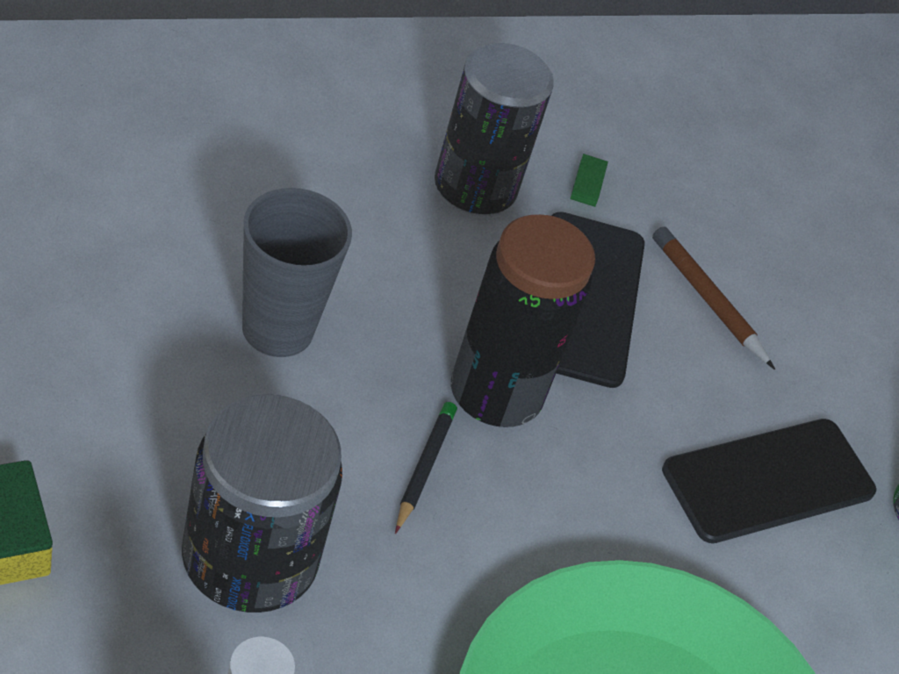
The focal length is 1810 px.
Depth-wise, which is further back, the jar at (261, 503) or the can at (492, 128)? Answer: the can
Can you tell me which is farther away, the pencil at (426, 462) or the point at (243, 498)? Answer: the pencil at (426, 462)
How far does the camera sit from the block at (589, 180)? Answer: approx. 141 cm
Is the point at (312, 275) located more distant from the camera compared to the point at (602, 275)? Answer yes or no. Answer: no
What is the true 3D distance from the can at (492, 128) to the point at (195, 433)? Answer: approx. 31 cm
How far off is the point at (858, 336) from whoever took this picture? Answer: approx. 137 cm
Let me know the depth of the point at (226, 167). Answer: approx. 135 cm
What distance is there between the jar at (261, 503) and the pencil at (426, 462)? Answer: approx. 20 cm
